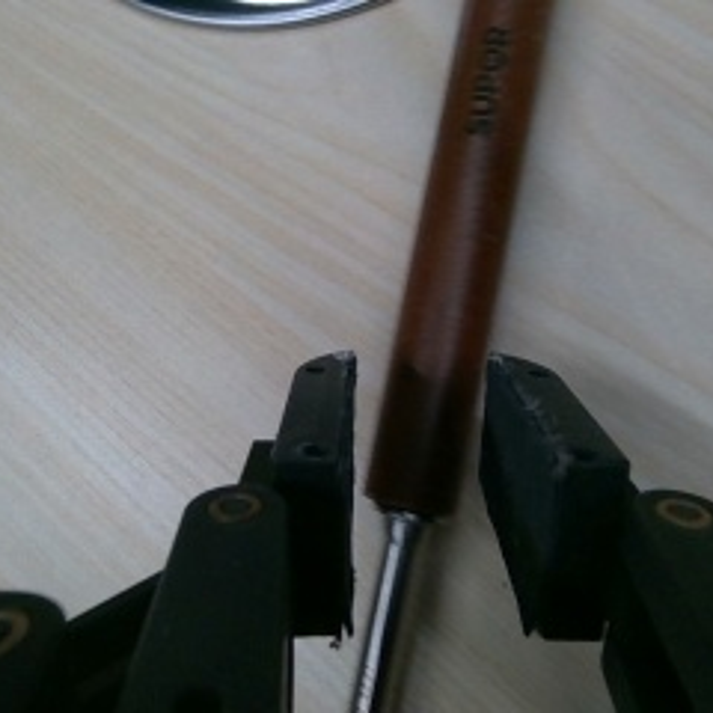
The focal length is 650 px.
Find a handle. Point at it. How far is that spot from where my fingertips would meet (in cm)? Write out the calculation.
Where the fingertips would meet: at (406, 393), depth ≈ 11.2 cm
Handle: at (470, 191), depth ≈ 12.3 cm
Ahead = object depth - fingertip depth = 12.3 - 11.2 = 1.1 cm
Right of the fingertips ≈ 1.3 cm
Down from the fingertips ≈ -3.8 cm
Straight-line distance = sqrt(ahead^2 + right^2 + down^2) = sqrt(1.1^2 + 1.3^2 + (-3.8)^2) = 4.2 cm
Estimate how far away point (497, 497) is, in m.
0.088
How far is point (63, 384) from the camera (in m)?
0.145
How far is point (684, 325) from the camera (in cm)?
12.3
